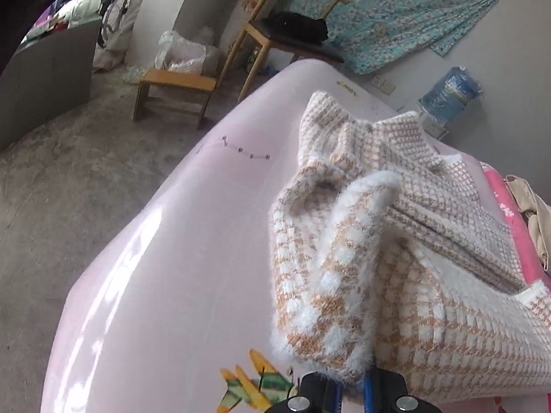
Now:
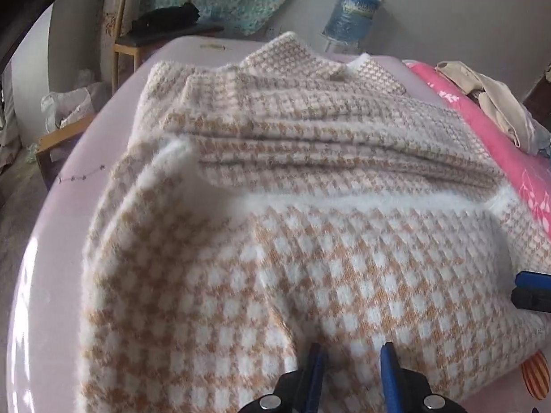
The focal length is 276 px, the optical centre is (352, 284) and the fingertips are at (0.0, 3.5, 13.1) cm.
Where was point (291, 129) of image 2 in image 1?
[411, 209]
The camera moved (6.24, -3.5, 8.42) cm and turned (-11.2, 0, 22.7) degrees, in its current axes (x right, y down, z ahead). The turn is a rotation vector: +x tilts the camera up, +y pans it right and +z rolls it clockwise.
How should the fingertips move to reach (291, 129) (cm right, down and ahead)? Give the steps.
Same point in image 1: (411, 209)
Lens distortion: too large to triangulate
Depth ≈ 17.6 cm
Right of the camera ≈ -4.5 cm
Down from the camera ≈ -11.4 cm
From the fingertips = (right, down, depth) − fingertips = (-4.5, -11.4, 17.6) − (0.0, 3.5, 13.1) = (-4.5, -14.9, 4.5) cm
Is that point where the fingertips would close? no
